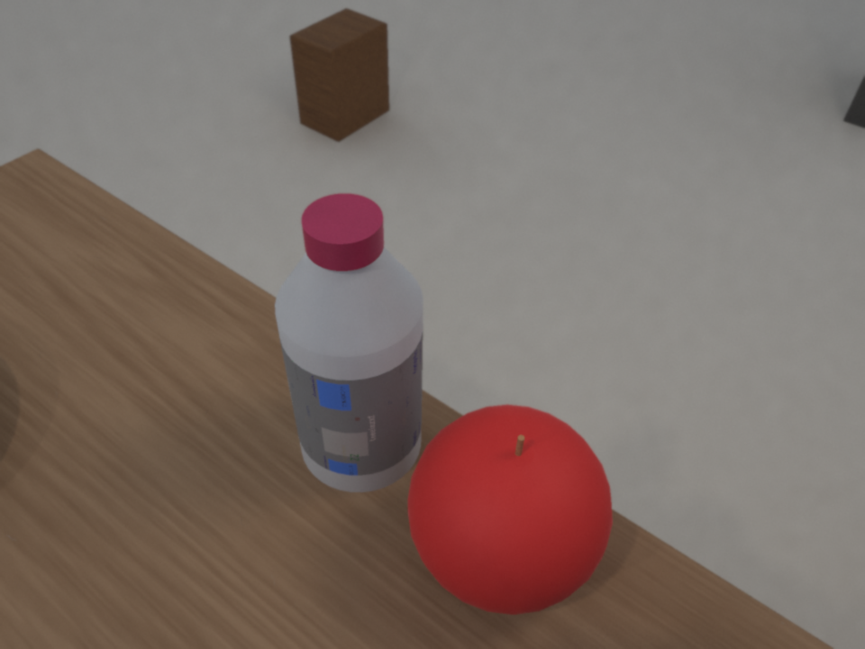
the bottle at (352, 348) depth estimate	0.283 m.
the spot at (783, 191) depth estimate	1.902 m.
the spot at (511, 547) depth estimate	0.267 m.
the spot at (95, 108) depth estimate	2.113 m.
